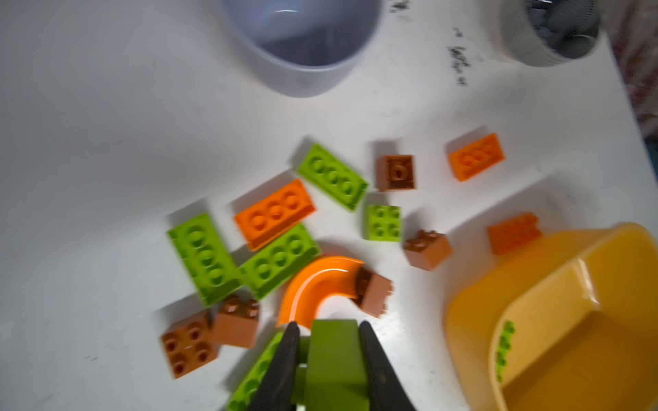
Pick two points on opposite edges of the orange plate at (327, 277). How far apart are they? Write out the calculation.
Real span: about 8.3 cm
Opposite edges: (279, 318), (360, 261)
Apparent span = sqrt((360 - 279)^2 + (318 - 261)^2) = 99 px
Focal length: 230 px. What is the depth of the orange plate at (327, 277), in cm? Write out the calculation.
Depth = focal length * real span / apparent span = 230 * 8.3 / 99 = 19.3 cm
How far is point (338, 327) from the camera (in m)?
0.09
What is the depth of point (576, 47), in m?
0.25
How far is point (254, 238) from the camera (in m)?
0.20
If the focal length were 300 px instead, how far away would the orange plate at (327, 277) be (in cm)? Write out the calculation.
Depth = focal length * real span / apparent span = 300 * 8.3 / 99 = 25.2 cm
